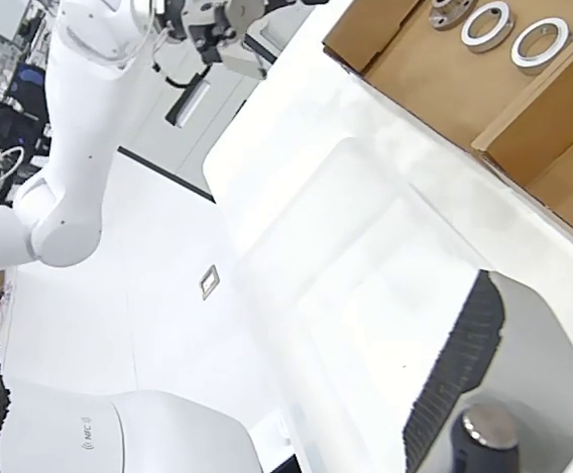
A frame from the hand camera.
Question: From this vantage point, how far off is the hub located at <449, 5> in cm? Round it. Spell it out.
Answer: Sixty centimetres.

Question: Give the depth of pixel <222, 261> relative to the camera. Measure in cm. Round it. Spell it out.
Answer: Two hundred nine centimetres.

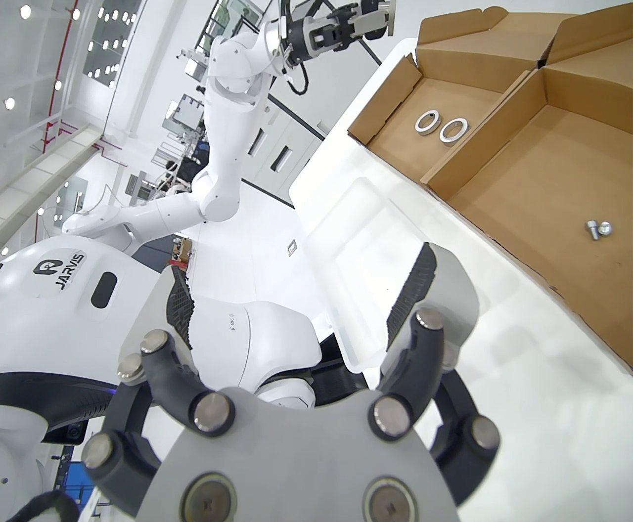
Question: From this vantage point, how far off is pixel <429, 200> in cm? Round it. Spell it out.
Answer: Forty-three centimetres.

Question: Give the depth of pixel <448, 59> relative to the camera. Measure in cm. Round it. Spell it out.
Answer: Forty-three centimetres.

